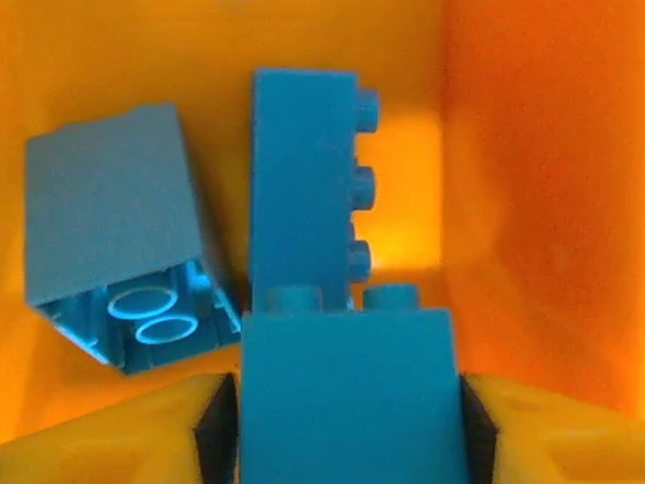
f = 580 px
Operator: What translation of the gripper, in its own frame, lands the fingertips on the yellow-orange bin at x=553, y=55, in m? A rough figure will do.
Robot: 0.03 m right / 0.05 m up / 0.02 m forward
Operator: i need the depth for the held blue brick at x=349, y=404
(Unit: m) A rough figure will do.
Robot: 0.08 m
